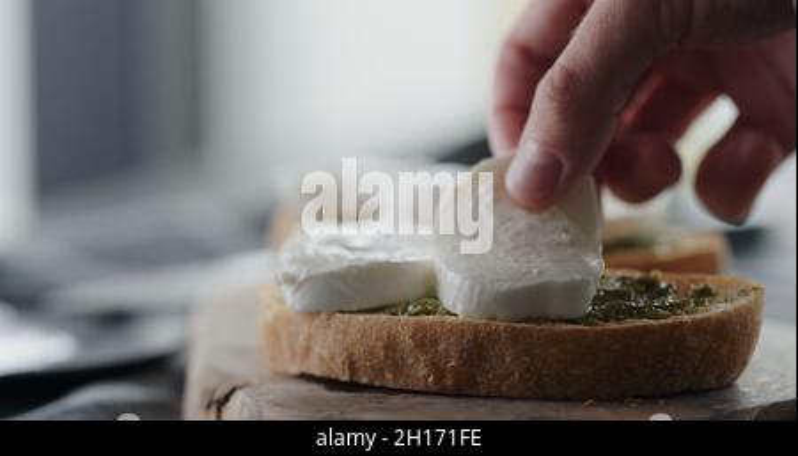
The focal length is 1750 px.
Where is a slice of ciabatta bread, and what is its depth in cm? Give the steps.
Location: (524, 350)
Endpoints: (265, 350), (754, 346)
Size in the image = √((754 - 265)² + (350 - 346)²) = 489 px
Real size ≈ 13.0 cm
Depth = focal length · real size / size in the image = 1750 · 13.0 / 489 = 46.5 cm
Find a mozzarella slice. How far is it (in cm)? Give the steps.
Location: (525, 258)
Endpoints: (438, 288), (600, 231)
Size in the image = √((600 - 438)² + (288 - 231)²) = 172 px
Real size ≈ 4.5 cm
Depth = focal length · real size / size in the image = 1750 · 4.5 / 172 = 45.8 cm
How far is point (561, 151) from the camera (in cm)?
46.5
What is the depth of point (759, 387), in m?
0.476
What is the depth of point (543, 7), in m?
0.548
